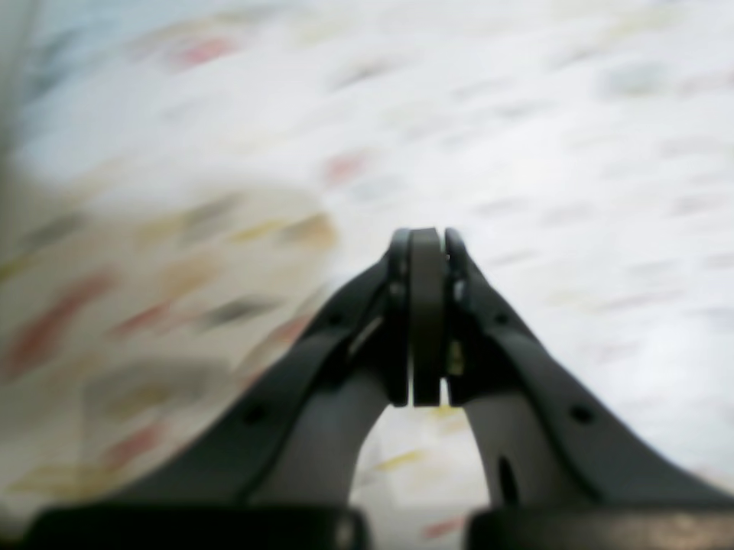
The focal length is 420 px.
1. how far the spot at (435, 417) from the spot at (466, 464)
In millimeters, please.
22 millimeters
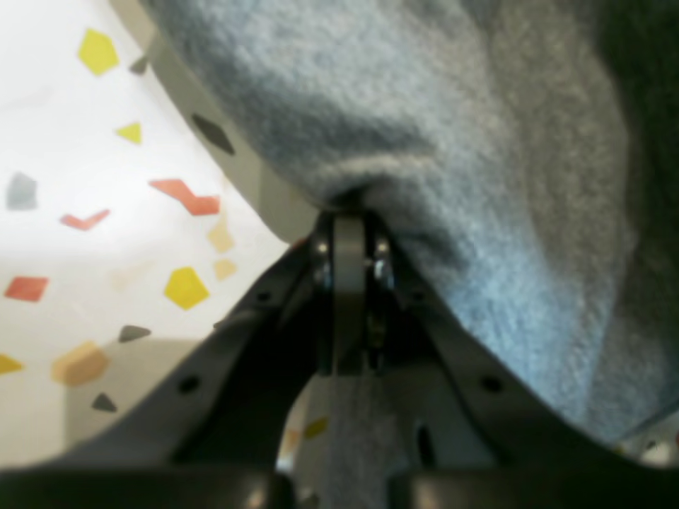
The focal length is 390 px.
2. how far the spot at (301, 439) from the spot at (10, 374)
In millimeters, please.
84 millimeters
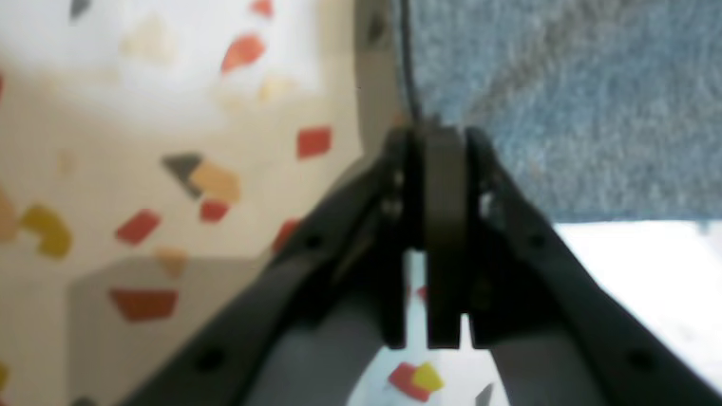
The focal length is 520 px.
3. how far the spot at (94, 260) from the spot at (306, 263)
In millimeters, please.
72 millimeters
